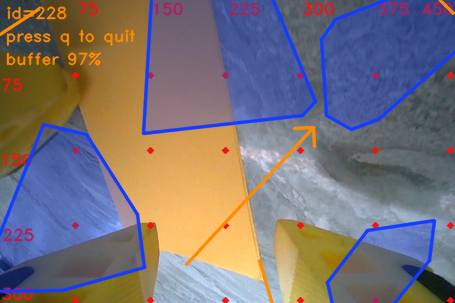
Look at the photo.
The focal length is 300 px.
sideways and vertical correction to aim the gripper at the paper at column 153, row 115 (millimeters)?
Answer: 29 to the left / 16 up
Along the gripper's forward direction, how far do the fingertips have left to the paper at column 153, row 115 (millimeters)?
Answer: 57
